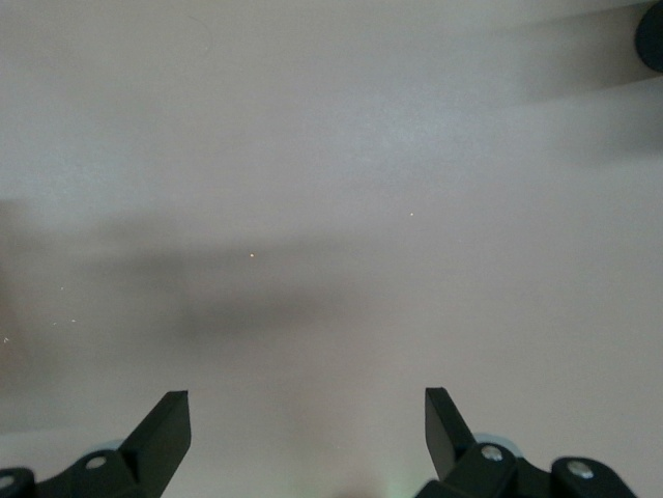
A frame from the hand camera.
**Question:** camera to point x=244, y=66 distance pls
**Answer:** Roughly 0.563 m from the viewpoint.

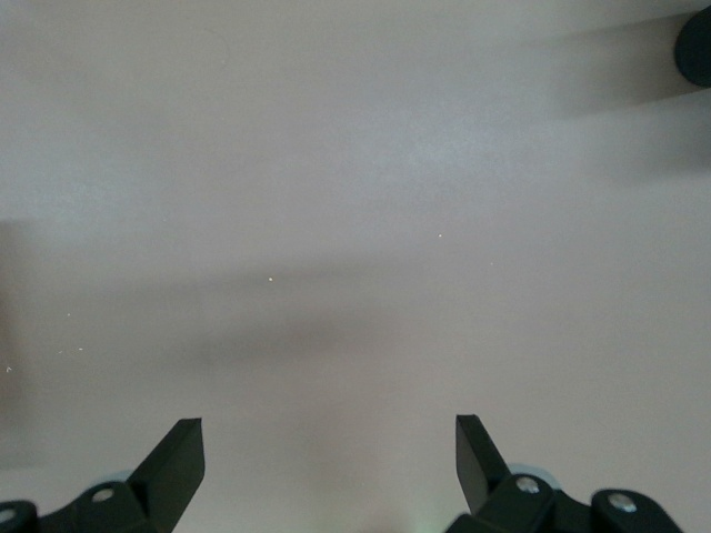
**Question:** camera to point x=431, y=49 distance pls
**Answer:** Roughly 0.557 m from the viewpoint.

